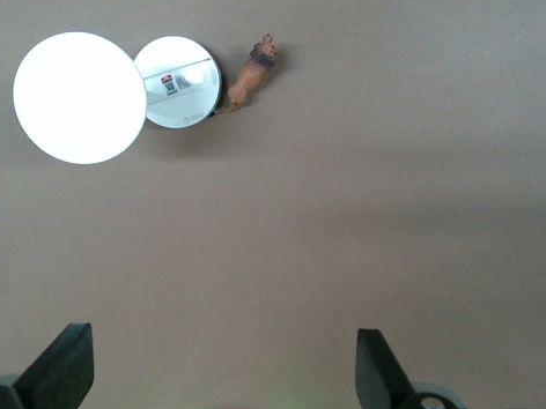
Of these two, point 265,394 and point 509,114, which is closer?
point 509,114

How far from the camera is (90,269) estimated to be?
26.11 inches

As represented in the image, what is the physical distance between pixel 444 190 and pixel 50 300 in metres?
0.609

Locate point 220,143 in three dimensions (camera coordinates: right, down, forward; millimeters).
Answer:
(-74, -85, 622)

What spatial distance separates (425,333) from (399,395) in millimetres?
630

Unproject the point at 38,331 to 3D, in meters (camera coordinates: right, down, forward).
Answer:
(-0.365, 0.197, 0.686)

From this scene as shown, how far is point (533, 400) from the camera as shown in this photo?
0.727 metres

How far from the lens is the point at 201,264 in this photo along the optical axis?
0.664 meters

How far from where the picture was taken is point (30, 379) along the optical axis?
116mm

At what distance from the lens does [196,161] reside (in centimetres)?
62.8

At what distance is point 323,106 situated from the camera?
24.18 inches

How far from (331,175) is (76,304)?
0.430 m

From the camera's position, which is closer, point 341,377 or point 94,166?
point 94,166

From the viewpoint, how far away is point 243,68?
554 mm

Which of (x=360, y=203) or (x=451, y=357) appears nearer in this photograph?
(x=360, y=203)

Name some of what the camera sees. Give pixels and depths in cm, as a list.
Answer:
- table [224, 365]: 70.5 cm

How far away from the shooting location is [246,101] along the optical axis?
1.998 feet

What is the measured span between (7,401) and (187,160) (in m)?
0.535
